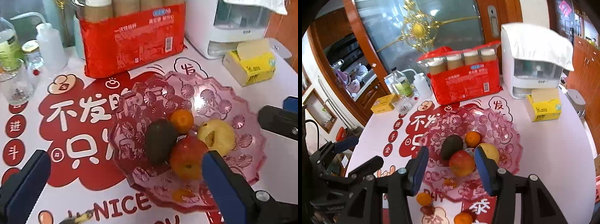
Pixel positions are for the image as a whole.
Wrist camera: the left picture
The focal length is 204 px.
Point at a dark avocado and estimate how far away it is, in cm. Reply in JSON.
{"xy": [158, 138], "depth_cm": 31.9}
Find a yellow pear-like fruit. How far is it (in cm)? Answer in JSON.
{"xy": [219, 136], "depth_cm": 30.3}
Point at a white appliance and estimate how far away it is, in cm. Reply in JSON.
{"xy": [231, 12], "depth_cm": 43.0}
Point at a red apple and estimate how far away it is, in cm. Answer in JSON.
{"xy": [186, 158], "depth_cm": 29.1}
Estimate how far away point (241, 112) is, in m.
0.343
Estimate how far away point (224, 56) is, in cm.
52.8
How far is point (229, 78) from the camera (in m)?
0.488
